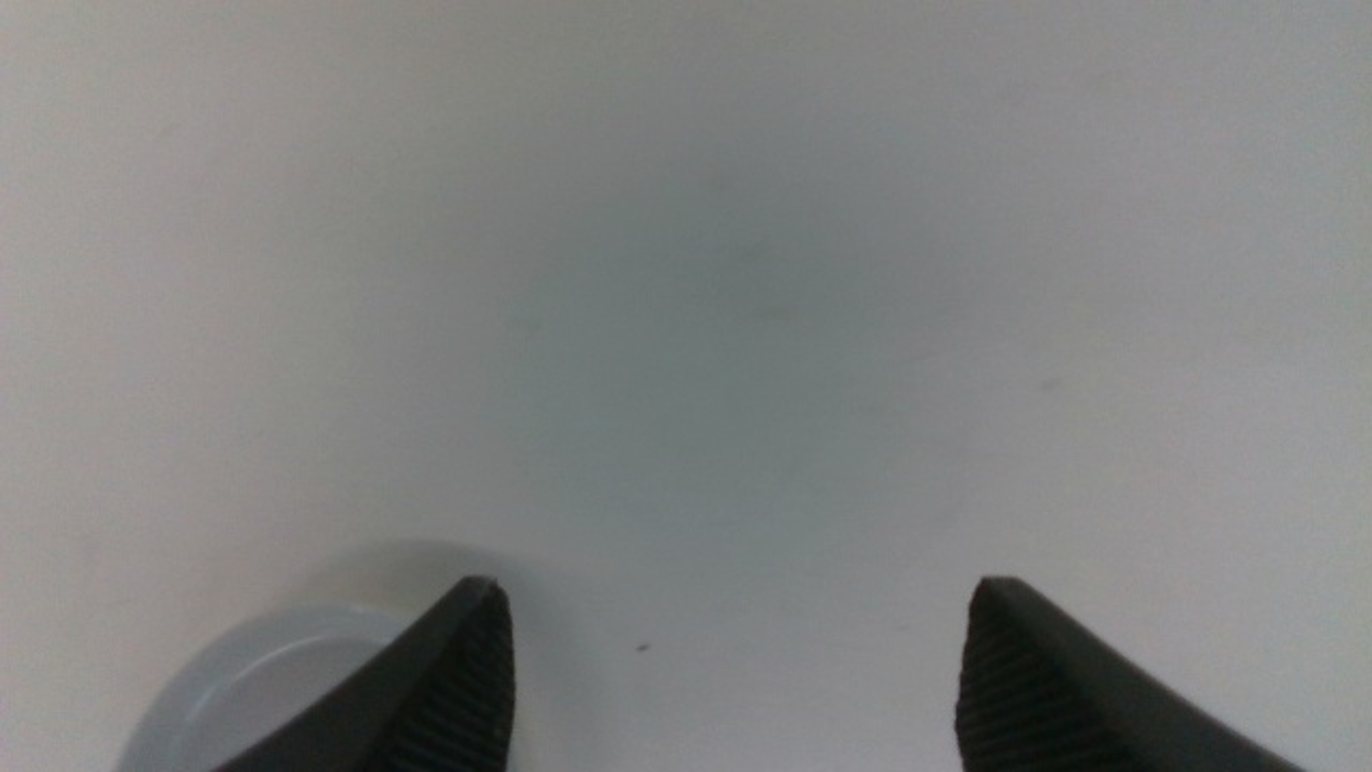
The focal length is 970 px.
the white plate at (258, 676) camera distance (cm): 42
